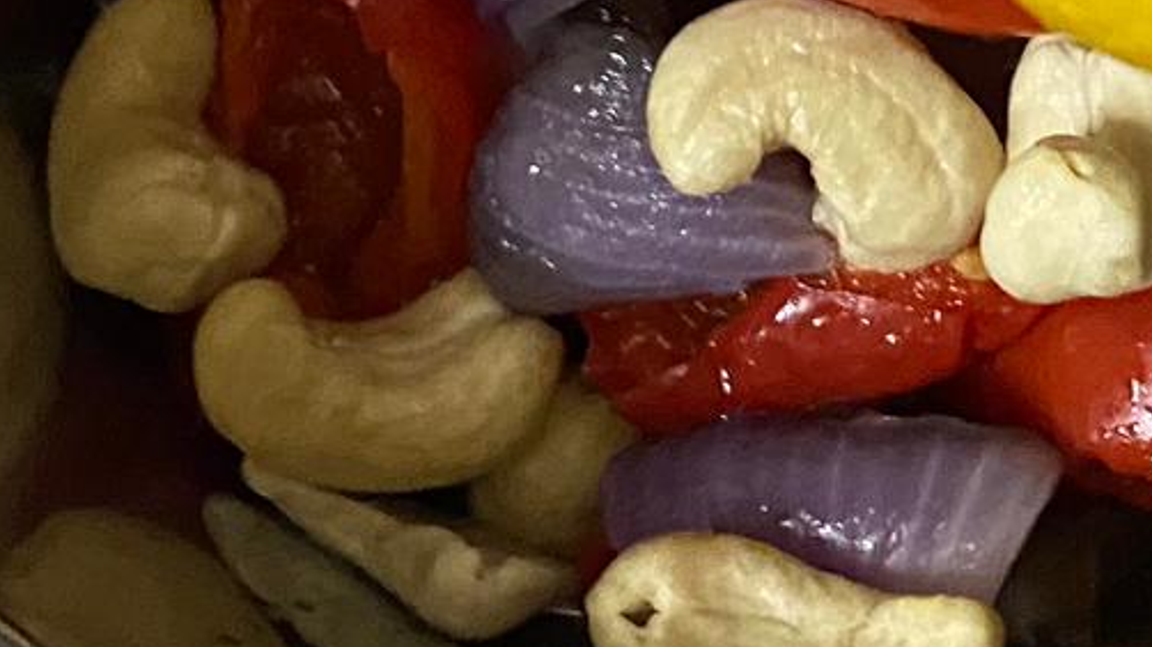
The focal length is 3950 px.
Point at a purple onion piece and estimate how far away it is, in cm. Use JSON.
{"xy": [845, 499], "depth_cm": 22.6}
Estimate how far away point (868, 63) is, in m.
0.225
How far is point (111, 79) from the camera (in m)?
0.229
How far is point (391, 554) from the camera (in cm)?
22.7
